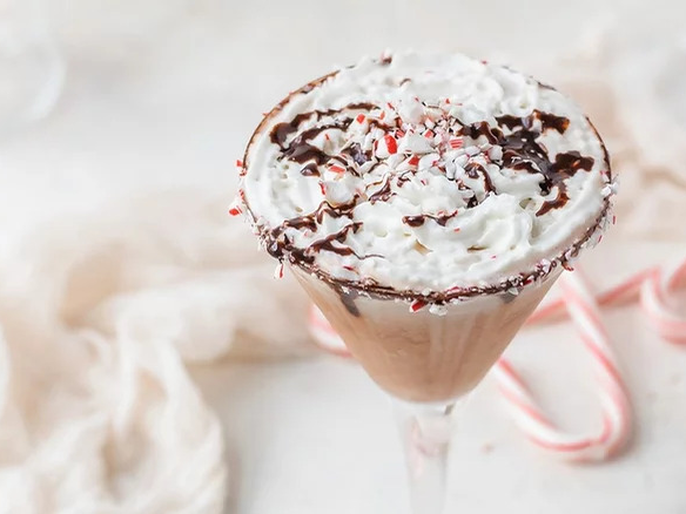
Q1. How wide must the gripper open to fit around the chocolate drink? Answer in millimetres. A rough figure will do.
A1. about 100 millimetres

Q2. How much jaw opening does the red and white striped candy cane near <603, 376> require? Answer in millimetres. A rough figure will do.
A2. about 46 millimetres

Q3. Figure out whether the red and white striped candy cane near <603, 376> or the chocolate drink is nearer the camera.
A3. the chocolate drink

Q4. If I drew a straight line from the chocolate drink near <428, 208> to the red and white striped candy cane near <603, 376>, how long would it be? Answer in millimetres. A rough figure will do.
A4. about 183 millimetres

